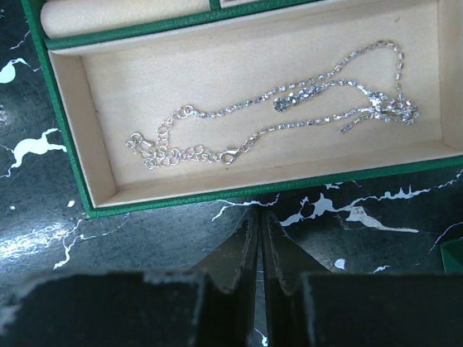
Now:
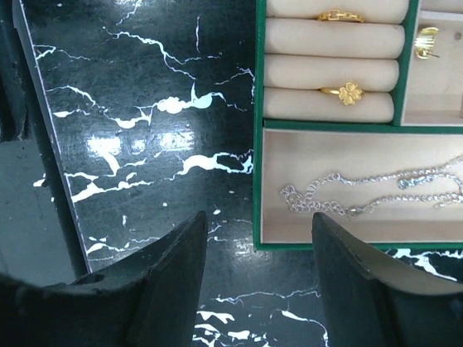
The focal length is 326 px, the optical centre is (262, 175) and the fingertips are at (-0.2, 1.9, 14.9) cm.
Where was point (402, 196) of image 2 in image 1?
[288, 124]
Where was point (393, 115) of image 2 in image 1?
out of view
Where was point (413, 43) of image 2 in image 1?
out of view
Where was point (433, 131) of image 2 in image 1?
[275, 5]
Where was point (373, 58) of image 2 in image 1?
out of view
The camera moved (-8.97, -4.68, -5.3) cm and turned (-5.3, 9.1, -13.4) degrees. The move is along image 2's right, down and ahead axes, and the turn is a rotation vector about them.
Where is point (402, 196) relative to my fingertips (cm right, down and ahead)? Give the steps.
Match in image 1: (288, 124)
Lens distortion: small
With the camera's turn undone = (288, 124) rotated by (5.3, -9.1, 13.4) degrees = (251, 94)
Disparity in x = 251 - 402 = -151 px
Pixels from centre = 251 - 262 = -11 px
Depth = (focal length · move right - pixels from centre · move ahead) / disparity = (326 · (-8.97) - (-11) · (-5.3)) / (-151) = (-2924.22 - 58.3) / (-151) = -2982.52 / (-151) = 19.8 cm
Right of the camera = (x - centre x) · depth / focal length = (402 - 262) · 19.8 / 326 = 8.5 cm
Down from the camera = (y - centre y) · depth / focal length = (196 - 175) · 19.8 / 326 = 1.3 cm
From the fingertips = (right, down, depth) - fingertips = (8.5, 1.3, 19.8) - (-0.2, 1.9, 14.9) = (8.7, -0.6, 4.9) cm
If I closed now, would that point be between the fingertips? no
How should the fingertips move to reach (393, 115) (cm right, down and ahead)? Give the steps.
Match in image 1: out of view, so can't triangulate
Estimated depth ≈ 15.5 cm
Right of the camera = (x - centre x) · depth / focal length = (393 - 262) · 15.5 / 326 = 6.2 cm
Down from the camera = (y - centre y) · depth / focal length = (115 - 175) · 15.5 / 326 = -2.9 cm
From the fingertips = (right, down, depth) - fingertips = (6.2, -2.9, 15.5) - (-0.2, 1.9, 14.9) = (6.4, -4.8, 0.6) cm
If I closed now, would that point be between the fingertips? no
